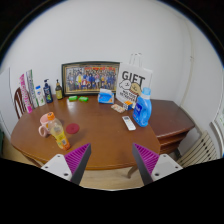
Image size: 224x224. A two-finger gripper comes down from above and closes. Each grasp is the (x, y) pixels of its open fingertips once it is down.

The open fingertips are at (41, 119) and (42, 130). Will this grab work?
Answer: No

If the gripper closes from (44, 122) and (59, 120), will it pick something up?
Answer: Yes

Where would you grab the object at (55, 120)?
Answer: [[43, 124], [60, 119]]

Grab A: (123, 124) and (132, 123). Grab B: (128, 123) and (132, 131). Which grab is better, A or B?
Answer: A

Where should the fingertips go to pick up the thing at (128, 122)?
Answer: [[124, 126], [135, 126]]

